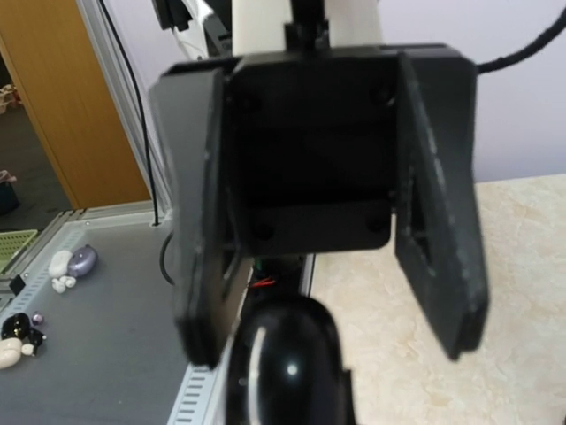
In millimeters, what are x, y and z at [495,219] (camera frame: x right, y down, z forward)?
(305, 9, 596)

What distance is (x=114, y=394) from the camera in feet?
1.589

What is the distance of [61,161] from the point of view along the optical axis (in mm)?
1571

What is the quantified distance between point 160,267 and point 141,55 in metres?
0.347

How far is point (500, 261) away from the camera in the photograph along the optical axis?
0.525 meters

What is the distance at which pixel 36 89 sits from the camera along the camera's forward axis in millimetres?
1412

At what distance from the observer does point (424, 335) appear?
0.463 m

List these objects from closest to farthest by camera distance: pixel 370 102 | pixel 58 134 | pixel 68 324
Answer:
pixel 370 102 < pixel 68 324 < pixel 58 134

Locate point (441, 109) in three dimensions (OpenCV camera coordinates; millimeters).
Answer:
(39, -25, 102)

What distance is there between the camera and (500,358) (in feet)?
1.351

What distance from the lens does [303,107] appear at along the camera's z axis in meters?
0.129

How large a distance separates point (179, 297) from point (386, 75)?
8.5 cm

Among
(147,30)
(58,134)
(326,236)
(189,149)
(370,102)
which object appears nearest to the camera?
(189,149)

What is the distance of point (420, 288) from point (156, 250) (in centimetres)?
66.2

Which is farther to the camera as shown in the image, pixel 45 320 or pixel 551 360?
pixel 45 320

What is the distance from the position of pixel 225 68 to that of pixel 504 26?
0.609 m

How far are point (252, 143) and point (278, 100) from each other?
0.67 inches

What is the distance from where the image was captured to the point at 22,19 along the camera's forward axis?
4.174 feet

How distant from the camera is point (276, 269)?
1.920ft

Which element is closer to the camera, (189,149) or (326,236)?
(189,149)

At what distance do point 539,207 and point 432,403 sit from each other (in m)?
0.355

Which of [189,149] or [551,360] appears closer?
[189,149]

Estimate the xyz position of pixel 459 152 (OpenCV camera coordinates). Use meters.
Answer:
(0.039, -0.013, 0.094)
